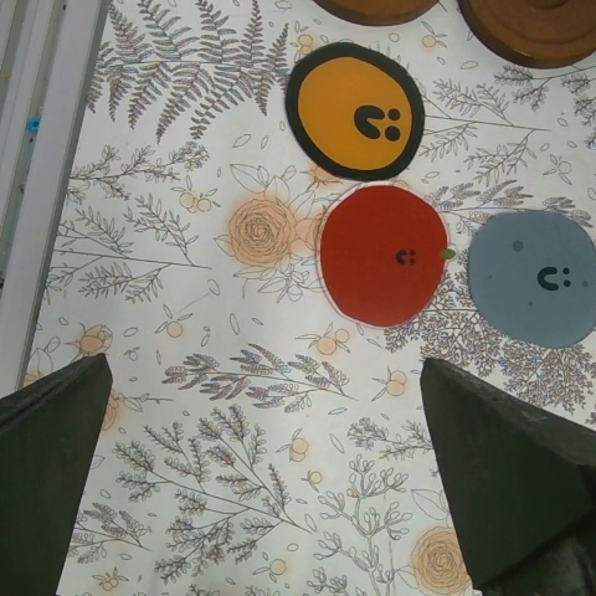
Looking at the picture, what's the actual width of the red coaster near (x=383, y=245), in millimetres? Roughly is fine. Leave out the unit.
75
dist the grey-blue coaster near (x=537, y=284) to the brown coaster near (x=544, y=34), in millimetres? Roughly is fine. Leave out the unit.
157
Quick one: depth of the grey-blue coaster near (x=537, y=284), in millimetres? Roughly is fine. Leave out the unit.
325
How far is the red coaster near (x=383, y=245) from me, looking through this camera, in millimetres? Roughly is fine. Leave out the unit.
322
